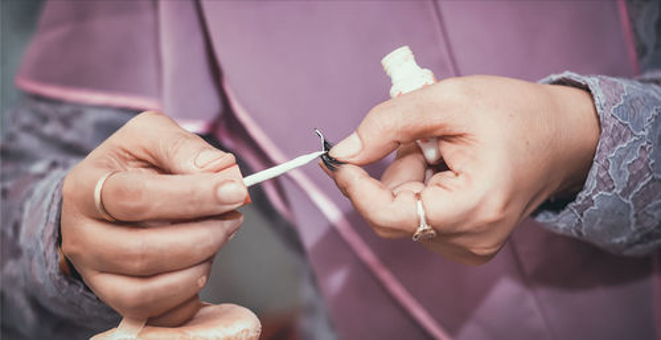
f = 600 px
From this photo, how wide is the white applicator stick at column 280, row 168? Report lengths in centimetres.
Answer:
My estimate is 0.4 centimetres.
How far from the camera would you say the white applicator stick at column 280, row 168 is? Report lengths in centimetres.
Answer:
It's 27.9 centimetres away.
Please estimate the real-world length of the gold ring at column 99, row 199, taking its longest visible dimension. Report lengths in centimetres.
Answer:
It comes to about 1.9 centimetres.
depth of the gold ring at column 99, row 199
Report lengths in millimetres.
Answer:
The gold ring at column 99, row 199 sits about 276 millimetres away.
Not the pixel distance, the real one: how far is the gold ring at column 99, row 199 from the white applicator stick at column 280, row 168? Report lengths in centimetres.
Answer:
The distance is about 8.4 centimetres.
